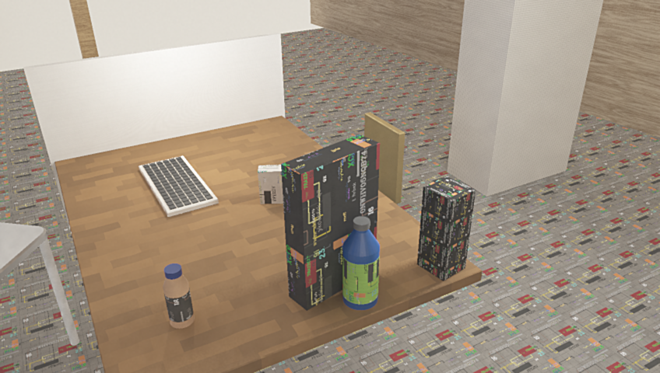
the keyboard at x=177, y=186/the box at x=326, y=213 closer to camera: the box
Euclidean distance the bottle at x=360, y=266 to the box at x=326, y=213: 0.1 meters
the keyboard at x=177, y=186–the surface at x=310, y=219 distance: 0.6 meters
